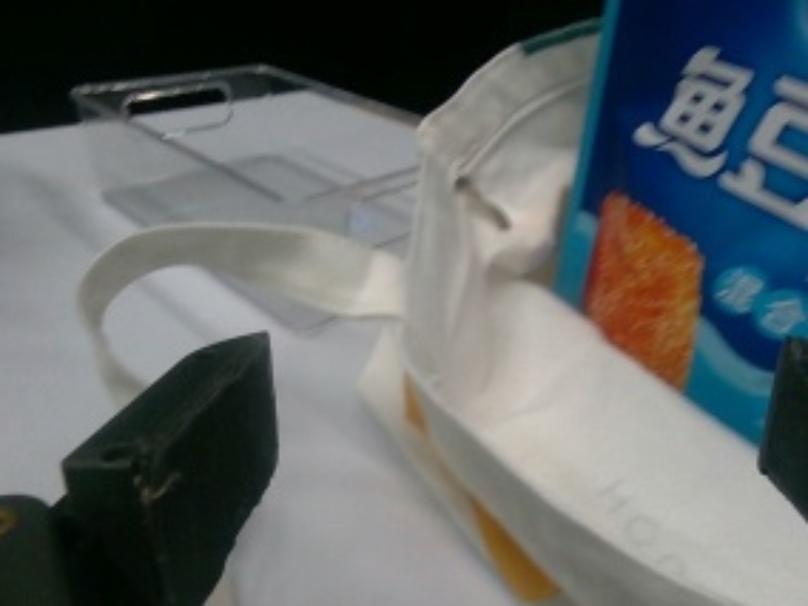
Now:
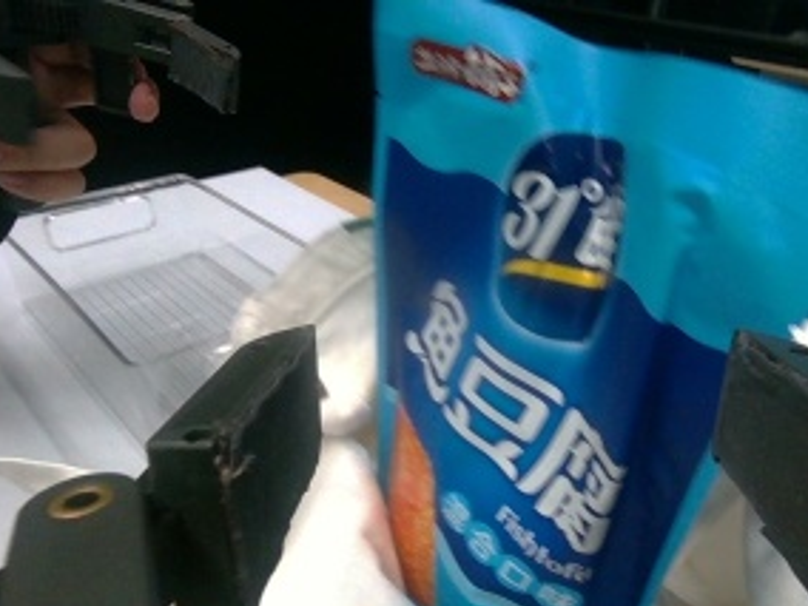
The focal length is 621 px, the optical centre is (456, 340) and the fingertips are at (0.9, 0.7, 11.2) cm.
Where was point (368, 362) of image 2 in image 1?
[547, 196]
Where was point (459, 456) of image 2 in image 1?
[743, 226]
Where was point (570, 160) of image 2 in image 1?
out of view
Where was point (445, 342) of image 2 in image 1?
[709, 113]
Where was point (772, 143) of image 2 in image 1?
out of view
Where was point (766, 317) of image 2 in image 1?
out of view
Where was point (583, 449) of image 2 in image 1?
out of view
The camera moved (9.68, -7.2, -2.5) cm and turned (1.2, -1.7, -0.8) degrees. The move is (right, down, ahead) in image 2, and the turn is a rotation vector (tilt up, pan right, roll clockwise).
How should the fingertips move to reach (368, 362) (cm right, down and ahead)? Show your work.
Same point in image 1: (547, 196)
Lens distortion: small
With the camera's turn undone = (547, 196) rotated by (-1.2, 1.7, 0.8) degrees = (567, 210)
Parallax in x = 567 − 368 = 199 px
Pixels from centre = 567 − 456 = 111 px
Depth = (focal length × move right − pixels from centre × move ahead) / parallax = (621 × 9.68 − 111 × (-2.5)) / 199 = (6011.28 − (-277.5)) / 199 = 6288.78 / 199 = 31.6 cm
Right of the camera = (x − centre x) × depth / focal length = (368 − 456) × 31.6 / 621 = -4.5 cm
Down from the camera = (y − centre y) × depth / focal length = (362 − 340) × 31.6 / 621 = 1.1 cm
From the fingertips = (right, down, depth) − fingertips = (-4.5, 1.1, 31.6) − (0.9, 0.7, 11.2) = (-5.4, 0.4, 20.4) cm
Between the fingers? no
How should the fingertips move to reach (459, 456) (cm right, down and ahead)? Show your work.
Same point in image 1: (743, 226)
Lens distortion: small
With the camera's turn undone = (743, 226) rotated by (-1.2, 1.7, 0.8) degrees = (766, 242)
Parallax in x = 766 − 459 = 307 px
Pixels from centre = 766 − 456 = 310 px
Depth = (focal length × move right − pixels from centre × move ahead) / parallax = (621 × 9.68 − 310 × (-2.5)) / 307 = (6011.28 − (-775)) / 307 = 6786.28 / 307 = 22.1 cm
Right of the camera = (x − centre x) × depth / focal length = (459 − 456) × 22.1 / 621 = 0.1 cm
Down from the camera = (y − centre y) × depth / focal length = (456 − 340) × 22.1 / 621 = 4.1 cm
From the fingertips = (right, down, depth) − fingertips = (0.1, 4.1, 22.1) − (0.9, 0.7, 11.2) = (-0.8, 3.4, 10.9) cm
Between the fingers? no
